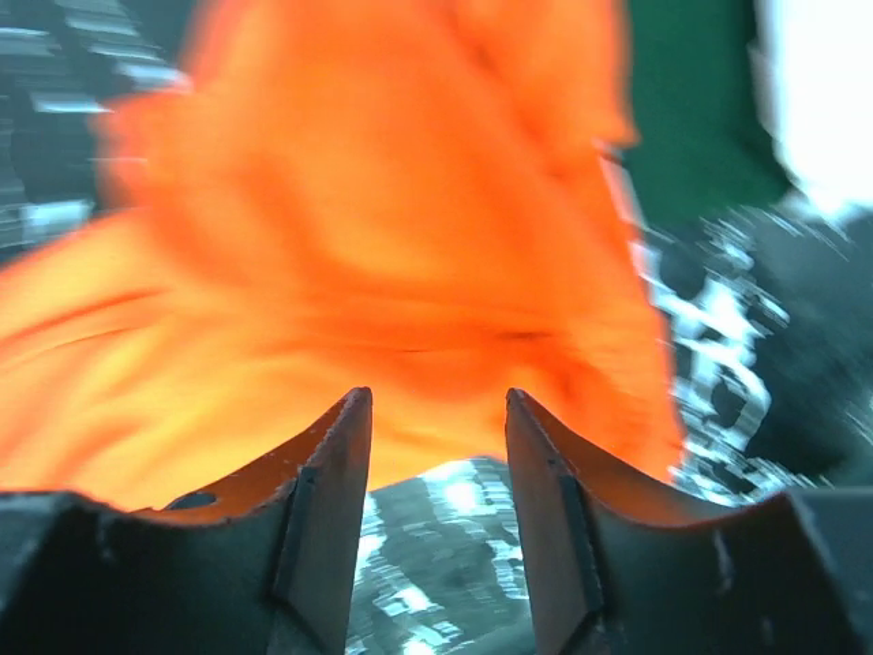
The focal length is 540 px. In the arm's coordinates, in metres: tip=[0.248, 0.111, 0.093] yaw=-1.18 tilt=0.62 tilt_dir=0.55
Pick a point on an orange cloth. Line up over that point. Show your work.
Orange cloth: at (371, 201)
Going straight down, the gripper lands at: (460, 327)
Offset right in the picture ~ -0.035 m
Offset up in the picture ~ 0.053 m
Picture right, in the arm's axes = (cos(yaw), sin(yaw)) = (cos(-1.18), sin(-1.18)) = (0.381, -0.925)
Picture up, in the arm's axes = (-sin(yaw), cos(yaw)) = (0.925, 0.381)
Move = offset right * picture right + offset up * picture up = -0.035 * (0.381, -0.925) + 0.053 * (0.925, 0.381) = (0.036, 0.053) m
Goal = tip + move = (0.248, 0.111) + (0.036, 0.053) = (0.284, 0.164) m
Length of the move = sqrt(0.036**2 + 0.053**2) = 0.064 m
Lined up already (within 0.02 m)? 0.064 >= 0.02, so no
